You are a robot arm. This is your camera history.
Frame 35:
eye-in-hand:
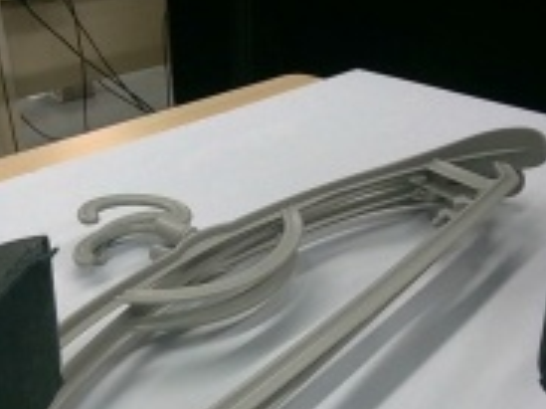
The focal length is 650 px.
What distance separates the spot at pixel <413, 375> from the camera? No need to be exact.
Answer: Approx. 30 centimeters.
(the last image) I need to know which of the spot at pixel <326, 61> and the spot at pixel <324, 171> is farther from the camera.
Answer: The spot at pixel <326, 61>.
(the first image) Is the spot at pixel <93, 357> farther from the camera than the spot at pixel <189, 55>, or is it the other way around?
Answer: The spot at pixel <189, 55>.
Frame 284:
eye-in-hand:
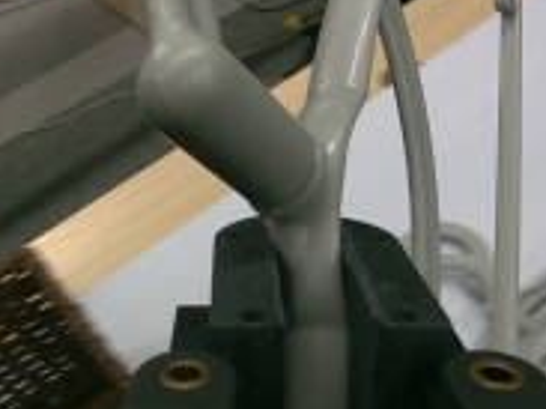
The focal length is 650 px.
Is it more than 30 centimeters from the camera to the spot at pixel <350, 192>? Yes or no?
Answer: Yes.
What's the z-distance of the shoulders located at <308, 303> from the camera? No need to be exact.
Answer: Approx. 9 centimeters.
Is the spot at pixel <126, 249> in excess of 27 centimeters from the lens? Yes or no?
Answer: Yes.
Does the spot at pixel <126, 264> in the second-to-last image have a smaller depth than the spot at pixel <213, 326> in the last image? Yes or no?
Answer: No.
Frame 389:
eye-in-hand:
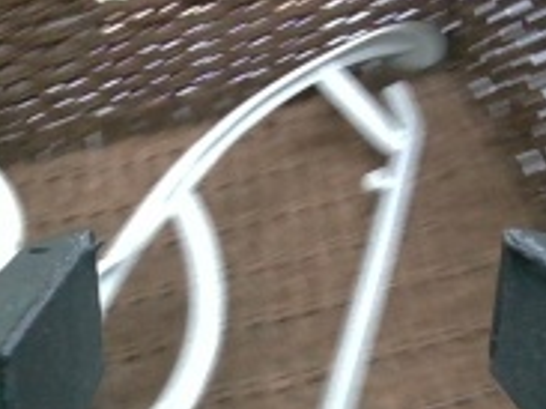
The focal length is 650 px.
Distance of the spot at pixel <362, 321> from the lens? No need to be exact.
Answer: Approx. 26 centimeters.
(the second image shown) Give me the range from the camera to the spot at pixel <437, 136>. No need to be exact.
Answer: Approx. 52 centimeters.
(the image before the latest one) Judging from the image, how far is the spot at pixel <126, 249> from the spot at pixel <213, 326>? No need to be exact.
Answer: Approx. 44 centimeters.
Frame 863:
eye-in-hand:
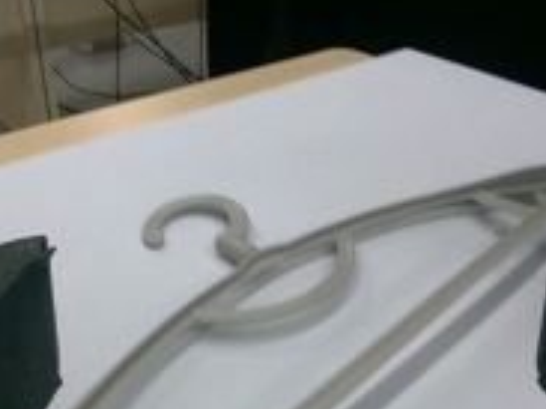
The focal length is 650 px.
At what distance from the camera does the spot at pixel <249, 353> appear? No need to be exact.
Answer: Approx. 31 centimeters.
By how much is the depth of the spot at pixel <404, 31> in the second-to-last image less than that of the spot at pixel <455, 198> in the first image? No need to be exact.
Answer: 8 centimeters.
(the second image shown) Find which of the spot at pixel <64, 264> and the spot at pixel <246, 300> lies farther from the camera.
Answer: The spot at pixel <64, 264>.
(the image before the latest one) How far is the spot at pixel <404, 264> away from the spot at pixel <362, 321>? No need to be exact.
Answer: Approx. 3 centimeters.
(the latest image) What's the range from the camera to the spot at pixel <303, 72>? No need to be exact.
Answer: Approx. 71 centimeters.
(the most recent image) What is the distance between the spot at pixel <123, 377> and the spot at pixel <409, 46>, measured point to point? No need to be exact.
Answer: Approx. 117 centimeters.
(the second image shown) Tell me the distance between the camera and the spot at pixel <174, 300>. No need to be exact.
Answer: Approx. 45 centimeters.
